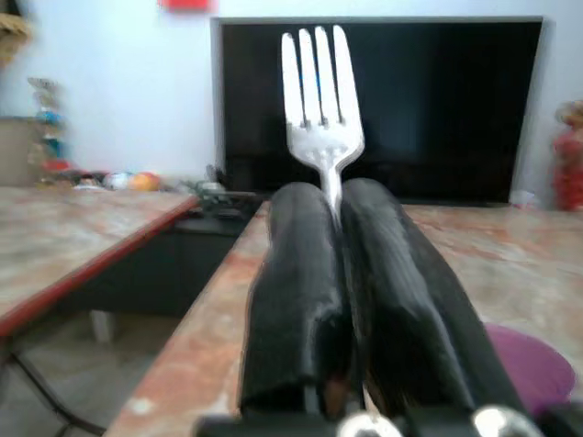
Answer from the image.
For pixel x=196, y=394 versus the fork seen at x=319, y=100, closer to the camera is the fork seen at x=319, y=100.
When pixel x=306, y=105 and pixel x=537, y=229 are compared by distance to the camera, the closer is pixel x=306, y=105.
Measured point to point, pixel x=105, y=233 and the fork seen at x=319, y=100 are 29.6 inches apart.
